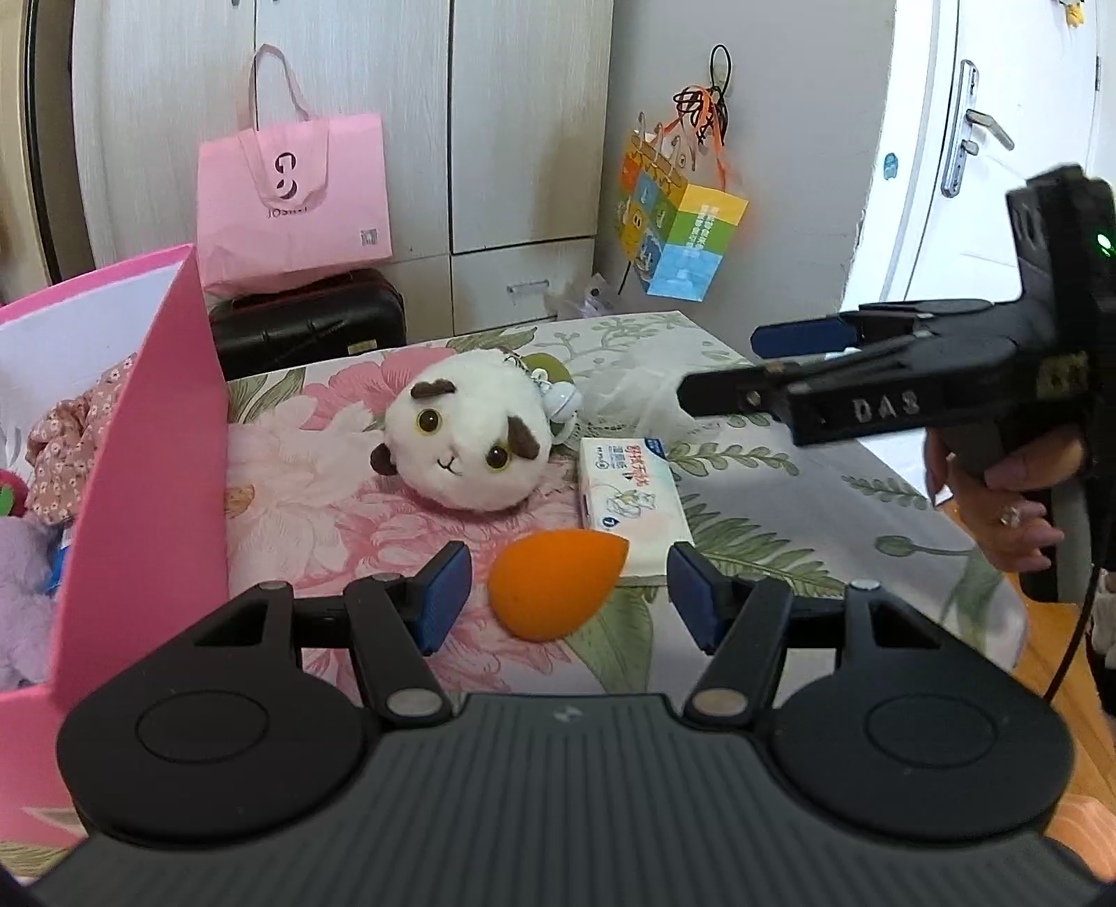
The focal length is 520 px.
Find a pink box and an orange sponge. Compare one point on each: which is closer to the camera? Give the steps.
Pink box: at (145, 561), depth ≈ 10.7 cm
Orange sponge: at (548, 580), depth ≈ 18.2 cm
Depths: 10.7 < 18.2
Answer: pink box
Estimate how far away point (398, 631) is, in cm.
8.1
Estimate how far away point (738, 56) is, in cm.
63.5
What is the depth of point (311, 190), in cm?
68.0
